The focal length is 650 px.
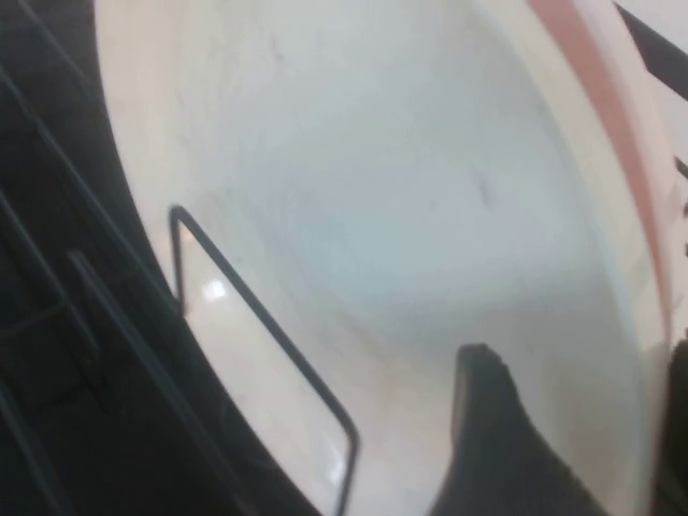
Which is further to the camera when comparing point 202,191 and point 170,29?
point 202,191

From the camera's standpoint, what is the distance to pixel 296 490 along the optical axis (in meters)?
0.22

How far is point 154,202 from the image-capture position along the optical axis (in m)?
0.22

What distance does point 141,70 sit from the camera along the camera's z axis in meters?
0.19

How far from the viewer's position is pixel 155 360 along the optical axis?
240 mm

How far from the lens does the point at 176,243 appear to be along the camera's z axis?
22.3cm

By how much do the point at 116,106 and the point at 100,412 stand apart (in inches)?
4.15

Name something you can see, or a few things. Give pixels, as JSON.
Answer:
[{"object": "plate", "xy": [410, 194]}]

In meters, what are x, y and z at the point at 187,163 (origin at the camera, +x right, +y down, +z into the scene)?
(-0.047, -0.032, 0.206)

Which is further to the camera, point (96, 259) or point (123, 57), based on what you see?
point (96, 259)

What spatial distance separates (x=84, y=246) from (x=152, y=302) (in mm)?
37

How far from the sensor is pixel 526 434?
8.2 centimetres

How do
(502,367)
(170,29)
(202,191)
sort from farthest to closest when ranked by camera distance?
(202,191), (170,29), (502,367)

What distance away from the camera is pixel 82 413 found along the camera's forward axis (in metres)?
0.23

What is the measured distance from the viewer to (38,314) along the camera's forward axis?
0.797ft

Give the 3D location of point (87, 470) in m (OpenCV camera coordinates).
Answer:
(-0.082, 0.068, 0.218)

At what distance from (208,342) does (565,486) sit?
0.585 feet

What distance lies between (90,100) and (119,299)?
107 millimetres
